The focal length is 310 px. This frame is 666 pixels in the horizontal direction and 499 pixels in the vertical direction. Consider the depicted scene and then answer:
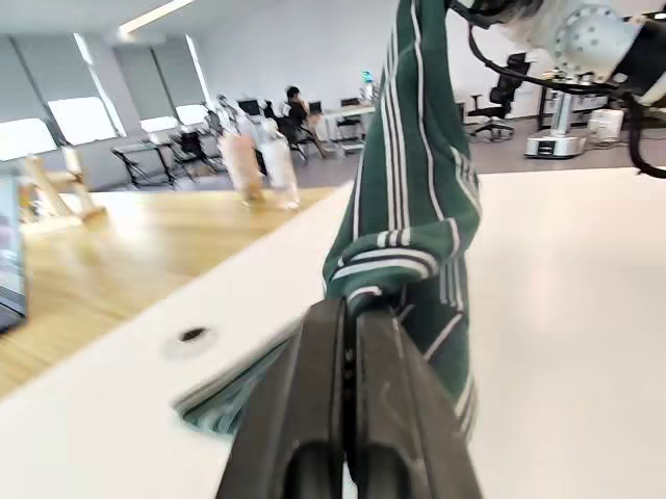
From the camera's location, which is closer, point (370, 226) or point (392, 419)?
point (392, 419)

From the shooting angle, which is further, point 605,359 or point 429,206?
point 605,359

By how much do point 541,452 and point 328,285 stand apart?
22.7 centimetres

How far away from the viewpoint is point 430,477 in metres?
0.05

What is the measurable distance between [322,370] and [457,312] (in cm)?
6.9

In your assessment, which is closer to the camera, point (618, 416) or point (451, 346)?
point (451, 346)

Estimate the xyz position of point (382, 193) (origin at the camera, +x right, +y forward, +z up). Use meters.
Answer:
(0.016, 0.120, 0.030)

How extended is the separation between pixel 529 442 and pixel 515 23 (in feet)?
1.22

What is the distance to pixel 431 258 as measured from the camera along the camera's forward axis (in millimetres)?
107

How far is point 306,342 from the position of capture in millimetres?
73

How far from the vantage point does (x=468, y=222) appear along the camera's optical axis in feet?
0.39

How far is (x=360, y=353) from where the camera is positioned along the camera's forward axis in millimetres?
70

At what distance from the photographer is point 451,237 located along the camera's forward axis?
113 millimetres

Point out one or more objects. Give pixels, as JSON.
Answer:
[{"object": "wooden tabletop", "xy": [95, 270]}]

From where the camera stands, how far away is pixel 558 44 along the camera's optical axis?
0.978 ft

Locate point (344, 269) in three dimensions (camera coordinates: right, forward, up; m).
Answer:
(0.001, 0.108, 0.001)

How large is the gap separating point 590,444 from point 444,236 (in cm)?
22.7

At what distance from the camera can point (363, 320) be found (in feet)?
0.26
